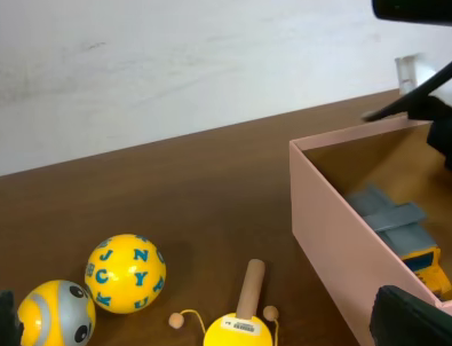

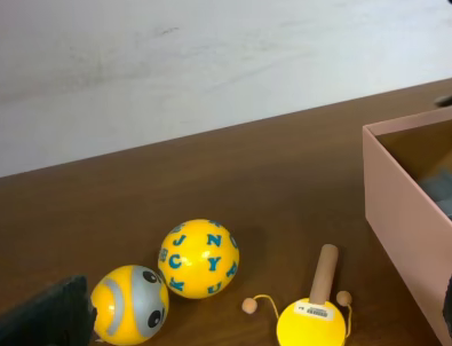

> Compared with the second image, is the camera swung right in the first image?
yes
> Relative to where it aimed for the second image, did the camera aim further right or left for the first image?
right
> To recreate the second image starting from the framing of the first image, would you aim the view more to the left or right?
left
